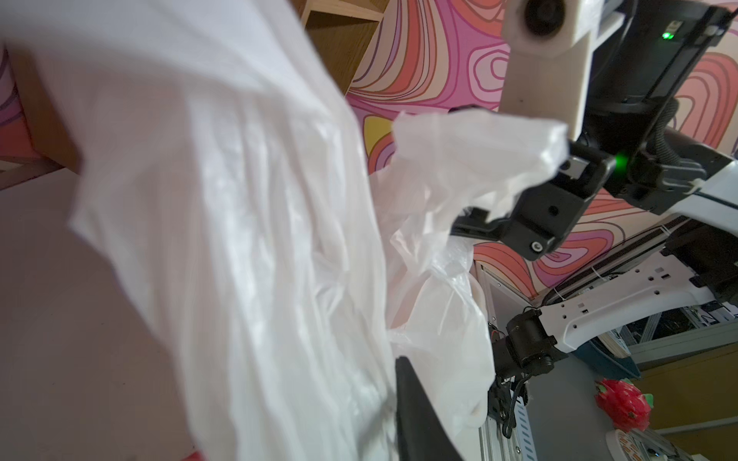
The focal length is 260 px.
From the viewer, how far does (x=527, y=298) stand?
2.671ft

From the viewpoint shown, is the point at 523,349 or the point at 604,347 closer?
the point at 523,349

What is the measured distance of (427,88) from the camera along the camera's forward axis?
0.570 m

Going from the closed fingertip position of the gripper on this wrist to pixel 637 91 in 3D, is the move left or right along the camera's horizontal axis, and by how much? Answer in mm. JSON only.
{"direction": "right", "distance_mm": 186}

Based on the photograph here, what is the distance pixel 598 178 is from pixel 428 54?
0.504 m

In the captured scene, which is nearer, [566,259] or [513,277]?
[566,259]

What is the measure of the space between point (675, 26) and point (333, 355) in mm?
253

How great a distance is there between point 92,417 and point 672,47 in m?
0.510

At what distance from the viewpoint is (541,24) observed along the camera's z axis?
0.120 m

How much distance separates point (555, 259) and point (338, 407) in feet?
2.793

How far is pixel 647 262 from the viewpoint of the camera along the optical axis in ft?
1.214

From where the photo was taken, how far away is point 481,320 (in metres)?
0.140

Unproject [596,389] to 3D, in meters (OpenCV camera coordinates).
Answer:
(0.592, 0.400, 0.677)

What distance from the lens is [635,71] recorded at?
0.554 feet

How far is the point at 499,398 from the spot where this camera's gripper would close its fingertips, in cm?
50.3

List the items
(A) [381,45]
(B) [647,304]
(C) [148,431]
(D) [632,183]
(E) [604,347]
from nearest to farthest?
(D) [632,183] < (C) [148,431] < (B) [647,304] < (A) [381,45] < (E) [604,347]

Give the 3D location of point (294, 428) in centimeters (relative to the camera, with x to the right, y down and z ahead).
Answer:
(-1.8, 4.5, 6.1)

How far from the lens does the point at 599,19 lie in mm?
115

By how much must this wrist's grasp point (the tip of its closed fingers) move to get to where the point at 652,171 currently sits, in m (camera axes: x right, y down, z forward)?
(0.221, -0.091, 0.107)

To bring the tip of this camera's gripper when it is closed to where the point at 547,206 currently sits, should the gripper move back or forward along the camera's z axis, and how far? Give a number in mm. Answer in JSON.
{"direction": "forward", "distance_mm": 67}

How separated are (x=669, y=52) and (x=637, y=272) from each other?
33.2cm

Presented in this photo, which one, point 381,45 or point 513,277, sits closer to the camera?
point 381,45

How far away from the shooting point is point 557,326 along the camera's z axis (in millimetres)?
417

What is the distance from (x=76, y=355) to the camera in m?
0.242

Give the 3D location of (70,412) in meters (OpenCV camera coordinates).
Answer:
(-0.257, 0.148, 0.220)

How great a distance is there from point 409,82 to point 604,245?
2.098 feet

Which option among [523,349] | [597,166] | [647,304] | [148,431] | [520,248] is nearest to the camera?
[597,166]
